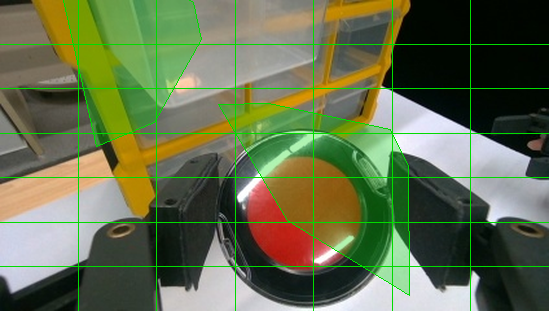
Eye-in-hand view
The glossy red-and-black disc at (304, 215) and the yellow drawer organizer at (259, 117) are twenty-five centimetres apart.
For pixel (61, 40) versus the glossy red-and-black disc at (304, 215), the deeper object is pixel (61, 40).
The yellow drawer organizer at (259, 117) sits thirty-two centimetres from the camera.
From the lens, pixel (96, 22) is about seventeen centimetres away.
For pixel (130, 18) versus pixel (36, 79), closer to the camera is pixel (130, 18).
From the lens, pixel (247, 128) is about thirty-two centimetres away.
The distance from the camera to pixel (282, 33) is seventeen centimetres.
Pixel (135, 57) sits fourteen centimetres from the camera.
